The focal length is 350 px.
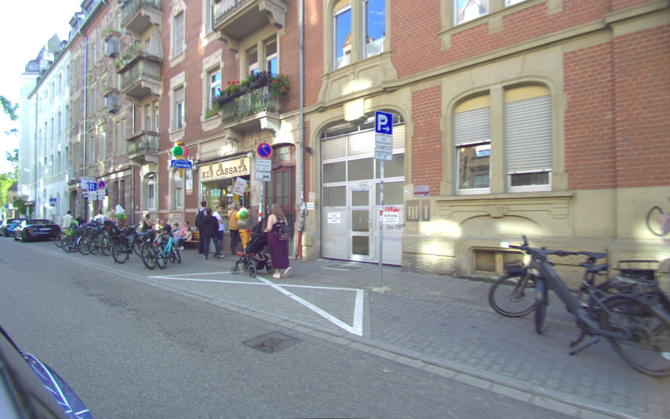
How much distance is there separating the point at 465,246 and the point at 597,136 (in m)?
2.91

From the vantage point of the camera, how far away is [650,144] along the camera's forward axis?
5.32 meters

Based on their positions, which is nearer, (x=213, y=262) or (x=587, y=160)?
(x=587, y=160)

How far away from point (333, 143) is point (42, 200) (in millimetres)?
40934

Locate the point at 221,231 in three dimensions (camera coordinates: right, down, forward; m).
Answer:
(-3.64, 0.76, 11.70)

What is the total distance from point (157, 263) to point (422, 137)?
7.37 metres

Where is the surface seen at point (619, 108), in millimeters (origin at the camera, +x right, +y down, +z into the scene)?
(4686, -1572, 5635)

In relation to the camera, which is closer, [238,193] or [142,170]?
[238,193]

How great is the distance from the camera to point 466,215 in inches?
287

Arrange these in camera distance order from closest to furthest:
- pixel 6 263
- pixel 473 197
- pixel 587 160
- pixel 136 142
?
pixel 587 160, pixel 473 197, pixel 6 263, pixel 136 142

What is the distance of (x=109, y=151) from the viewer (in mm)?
22440

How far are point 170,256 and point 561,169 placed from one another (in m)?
9.48

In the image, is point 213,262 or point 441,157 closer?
point 441,157

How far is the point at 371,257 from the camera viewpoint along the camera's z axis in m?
9.13

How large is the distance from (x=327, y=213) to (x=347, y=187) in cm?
180

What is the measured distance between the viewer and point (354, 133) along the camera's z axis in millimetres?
9676

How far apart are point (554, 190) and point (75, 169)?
32404 mm

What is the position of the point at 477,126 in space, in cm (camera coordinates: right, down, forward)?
(313, -167, 738)

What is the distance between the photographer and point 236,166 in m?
12.9

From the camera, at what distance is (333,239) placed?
1006 centimetres

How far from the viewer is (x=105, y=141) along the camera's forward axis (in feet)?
76.6

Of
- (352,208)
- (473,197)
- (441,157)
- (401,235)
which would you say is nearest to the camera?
(473,197)

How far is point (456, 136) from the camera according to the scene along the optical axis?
7.65 m
